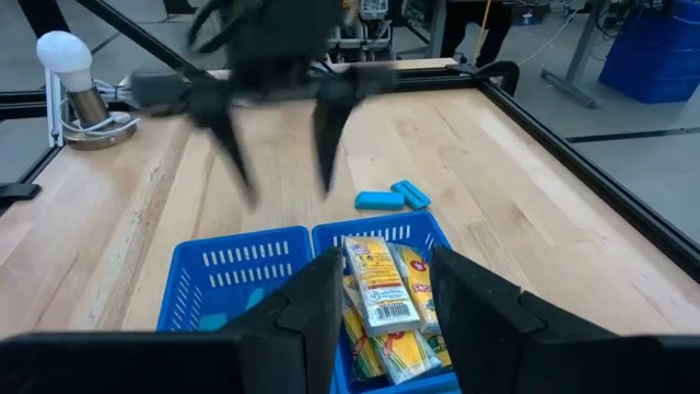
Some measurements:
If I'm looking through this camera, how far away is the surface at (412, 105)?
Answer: 66.6 cm from the camera.
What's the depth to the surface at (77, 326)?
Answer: It's roughly 30.4 cm from the lens.
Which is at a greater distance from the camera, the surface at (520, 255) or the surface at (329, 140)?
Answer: Probably the surface at (520, 255).
